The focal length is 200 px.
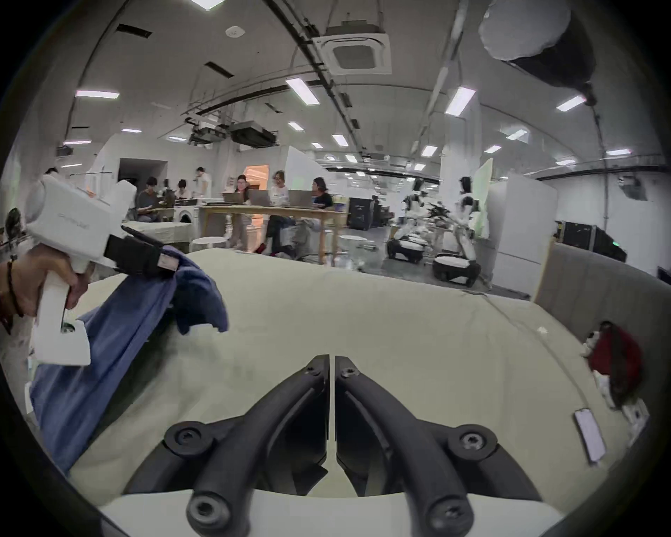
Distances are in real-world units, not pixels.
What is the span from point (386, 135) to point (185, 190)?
8062 mm

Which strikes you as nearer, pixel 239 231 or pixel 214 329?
pixel 214 329

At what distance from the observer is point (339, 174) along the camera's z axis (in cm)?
797.0

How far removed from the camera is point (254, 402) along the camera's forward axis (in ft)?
0.793

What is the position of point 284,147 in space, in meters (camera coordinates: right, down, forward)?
(-1.797, -4.246, 6.072)

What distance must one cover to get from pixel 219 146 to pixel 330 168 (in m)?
4.717

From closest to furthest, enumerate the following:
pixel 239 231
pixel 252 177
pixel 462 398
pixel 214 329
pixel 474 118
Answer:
pixel 462 398 → pixel 214 329 → pixel 239 231 → pixel 474 118 → pixel 252 177

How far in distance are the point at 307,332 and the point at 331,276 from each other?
42.8 centimetres

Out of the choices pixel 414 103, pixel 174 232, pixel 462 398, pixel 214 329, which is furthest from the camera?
pixel 414 103

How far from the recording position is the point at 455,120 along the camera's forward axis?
3.980 m

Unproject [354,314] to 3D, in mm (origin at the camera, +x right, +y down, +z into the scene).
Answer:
(55, 130, 558)

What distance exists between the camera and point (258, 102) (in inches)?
214.96

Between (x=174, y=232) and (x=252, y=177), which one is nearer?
(x=174, y=232)

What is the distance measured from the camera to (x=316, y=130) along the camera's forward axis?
7.204 meters

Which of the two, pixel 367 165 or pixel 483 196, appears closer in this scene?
pixel 483 196

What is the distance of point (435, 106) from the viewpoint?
4.443 meters

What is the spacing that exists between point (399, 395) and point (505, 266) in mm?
3076

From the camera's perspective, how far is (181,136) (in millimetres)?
4452

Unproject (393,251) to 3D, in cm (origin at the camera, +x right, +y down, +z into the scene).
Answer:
(102.9, -31.0, 345.4)

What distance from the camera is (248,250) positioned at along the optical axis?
281.1 cm

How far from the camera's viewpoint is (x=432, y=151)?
18.334ft

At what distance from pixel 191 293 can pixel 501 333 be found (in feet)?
2.604

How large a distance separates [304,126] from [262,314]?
29.918 feet
